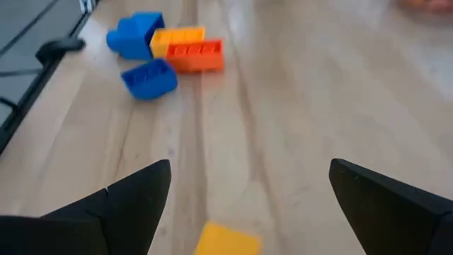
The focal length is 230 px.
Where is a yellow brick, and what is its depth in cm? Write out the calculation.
Pixel: (185, 35)
Endpoints: (150, 43), (201, 40)
Apparent span = √((201 - 150)² + (43 - 40)²) = 51 px
True span ≈ 6.1 cm
Depth = focal length · true span / apparent span = 230 · 6.1 / 51 = 27.5 cm
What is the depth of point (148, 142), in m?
0.206
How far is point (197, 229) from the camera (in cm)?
15.5
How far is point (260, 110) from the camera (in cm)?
22.2
